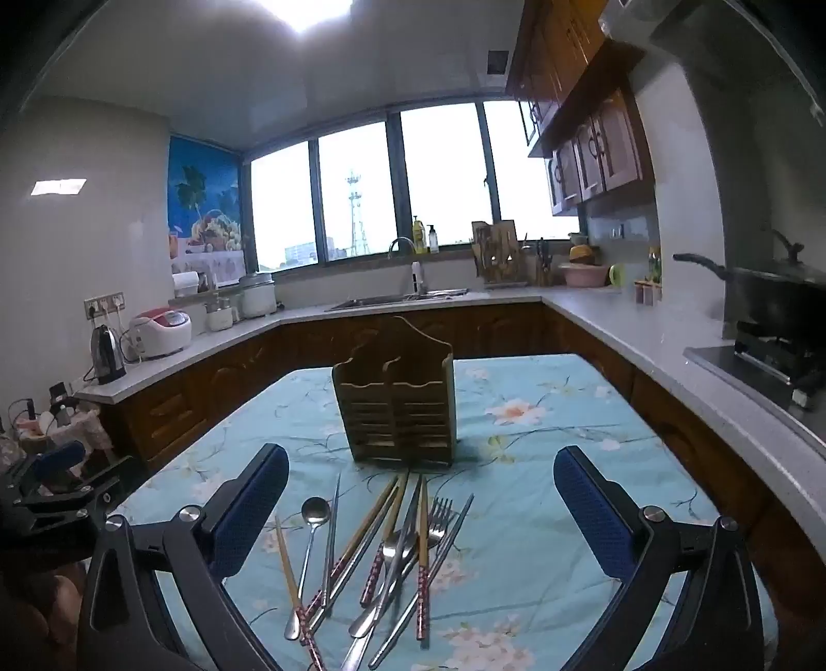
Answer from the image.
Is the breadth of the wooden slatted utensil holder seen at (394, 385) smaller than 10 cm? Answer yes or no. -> no
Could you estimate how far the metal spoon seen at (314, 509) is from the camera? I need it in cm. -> 30.9 cm or so.
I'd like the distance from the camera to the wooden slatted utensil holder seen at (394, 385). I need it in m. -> The camera is 0.366 m from the wooden slatted utensil holder seen at (394, 385).
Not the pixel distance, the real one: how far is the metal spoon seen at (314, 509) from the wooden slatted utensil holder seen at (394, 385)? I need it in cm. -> That's roughly 17.1 cm.
